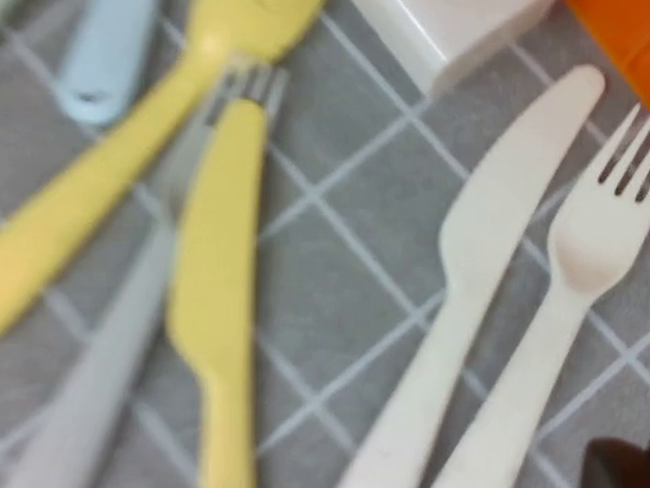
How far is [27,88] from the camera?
264 millimetres

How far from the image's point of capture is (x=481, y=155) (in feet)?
0.870

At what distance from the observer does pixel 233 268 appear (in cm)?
24.3

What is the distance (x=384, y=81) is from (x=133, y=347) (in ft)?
0.374

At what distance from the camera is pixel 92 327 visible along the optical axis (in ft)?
0.814

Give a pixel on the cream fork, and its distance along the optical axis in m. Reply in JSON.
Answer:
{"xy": [559, 301], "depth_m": 0.252}

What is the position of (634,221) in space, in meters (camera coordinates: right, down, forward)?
(0.094, -0.007, 0.261)

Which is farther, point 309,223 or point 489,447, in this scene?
point 309,223

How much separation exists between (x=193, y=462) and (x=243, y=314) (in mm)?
45

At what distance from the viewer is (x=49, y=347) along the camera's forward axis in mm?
246

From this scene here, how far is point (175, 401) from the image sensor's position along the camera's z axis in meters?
0.244

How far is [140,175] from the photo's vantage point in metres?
0.258

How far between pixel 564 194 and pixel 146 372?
0.457 ft

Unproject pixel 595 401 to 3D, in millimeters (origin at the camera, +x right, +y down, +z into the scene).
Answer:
(80, 47, 250)

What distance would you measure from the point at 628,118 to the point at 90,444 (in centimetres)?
19.1

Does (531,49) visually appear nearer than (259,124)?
No

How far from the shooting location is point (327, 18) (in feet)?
0.893

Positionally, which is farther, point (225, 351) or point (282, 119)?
point (282, 119)
